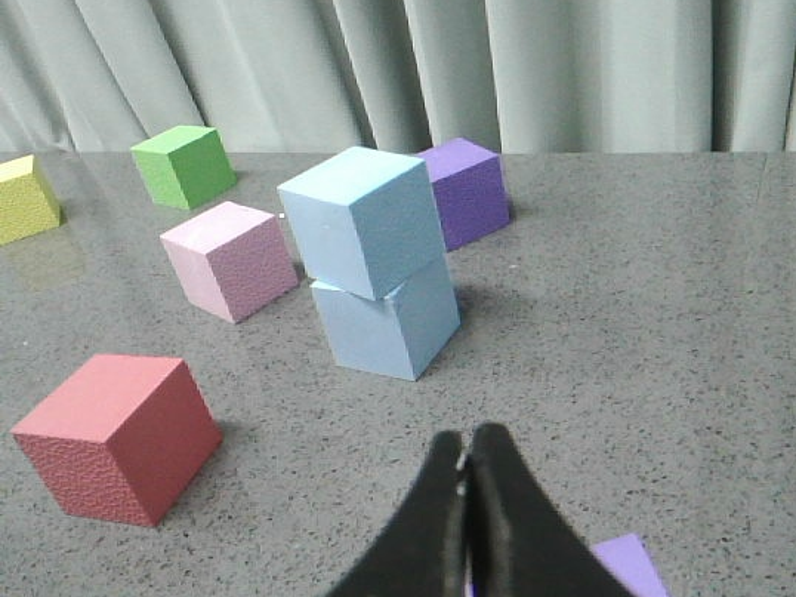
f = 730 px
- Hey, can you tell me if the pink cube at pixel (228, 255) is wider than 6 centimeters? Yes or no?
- yes
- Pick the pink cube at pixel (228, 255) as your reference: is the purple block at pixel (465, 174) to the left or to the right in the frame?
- right
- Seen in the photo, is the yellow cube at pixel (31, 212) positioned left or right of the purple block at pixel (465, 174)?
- left
